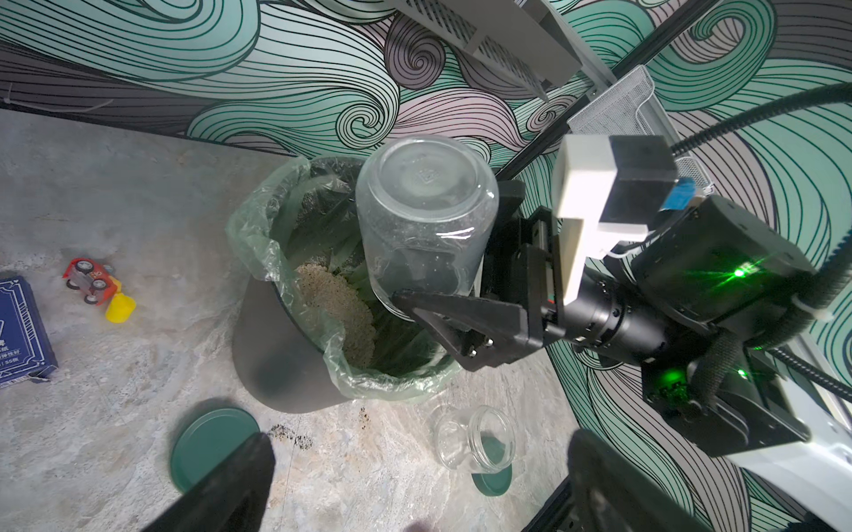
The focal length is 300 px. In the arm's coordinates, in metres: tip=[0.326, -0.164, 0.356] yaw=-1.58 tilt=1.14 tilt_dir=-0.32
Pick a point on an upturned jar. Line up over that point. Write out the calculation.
Upturned jar: at (426, 216)
Where the gripper would land: (251, 467)
Error right in the image: about 0.007 m
Error up in the image: about 0.097 m
Image right, in the arm's axes = (cos(yaw), sin(yaw)) = (cos(-1.58), sin(-1.58)) = (-0.009, -1.000)
Image up, in the arm's axes = (-sin(yaw), cos(yaw)) = (1.000, -0.009)
Move = error right * image right + error up * image up = 0.007 * (-0.009, -1.000) + 0.097 * (1.000, -0.009) = (0.097, -0.008) m
Target = tip + move = (0.326, -0.164) + (0.097, -0.008) = (0.423, -0.172) m
Distance to move = sqrt(0.097^2 + (-0.008)^2) = 0.097 m
Lined up to begin with (within 0.02 m)? 0.097 >= 0.02, so no
